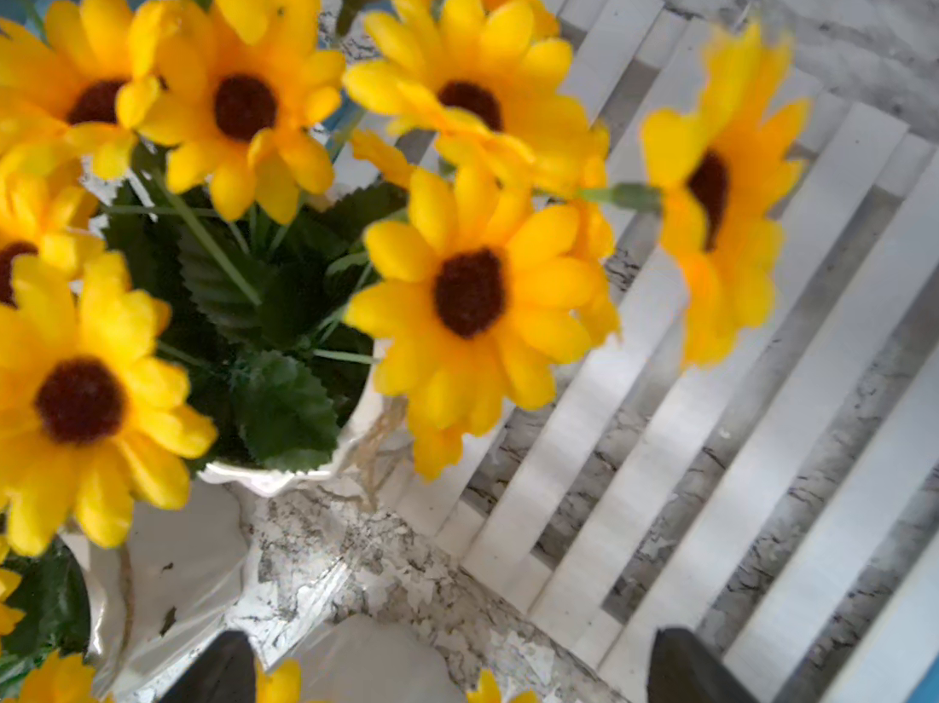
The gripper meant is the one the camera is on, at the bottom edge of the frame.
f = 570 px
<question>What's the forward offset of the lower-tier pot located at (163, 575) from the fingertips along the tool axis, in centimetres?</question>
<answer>8.9cm</answer>
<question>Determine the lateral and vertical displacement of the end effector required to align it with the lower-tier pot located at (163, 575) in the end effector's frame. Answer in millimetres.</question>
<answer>103mm to the left, 79mm down</answer>
